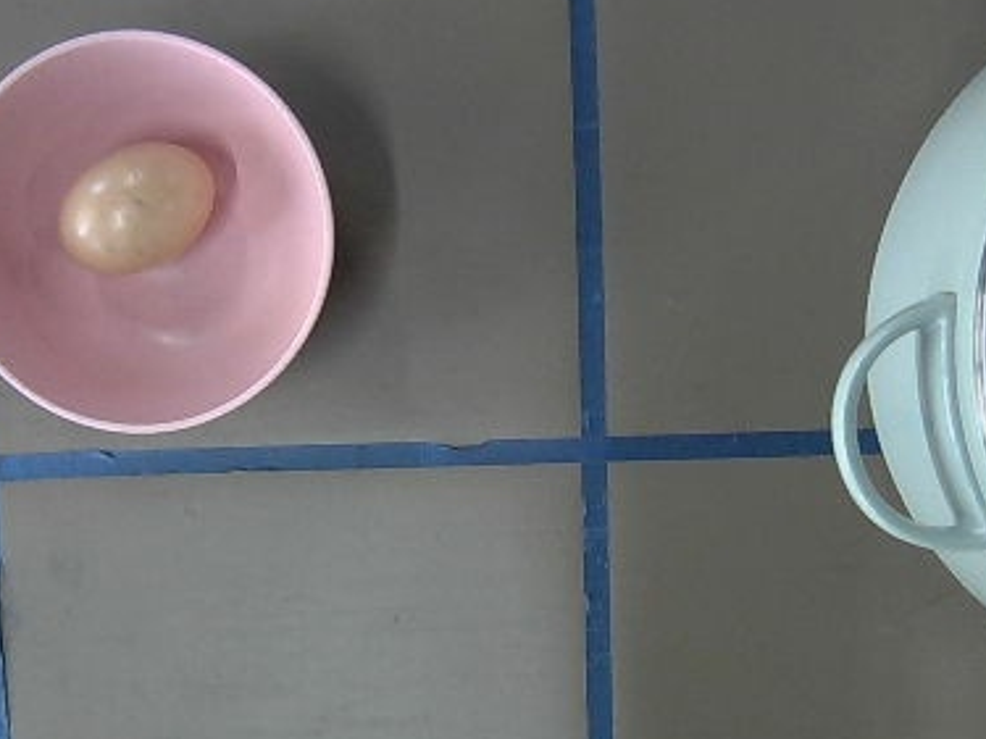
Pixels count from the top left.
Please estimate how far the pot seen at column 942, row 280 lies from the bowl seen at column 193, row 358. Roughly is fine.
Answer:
It comes to 267 mm.
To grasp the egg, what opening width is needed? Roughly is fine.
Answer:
roughly 58 mm
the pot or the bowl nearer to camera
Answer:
Going with the pot.
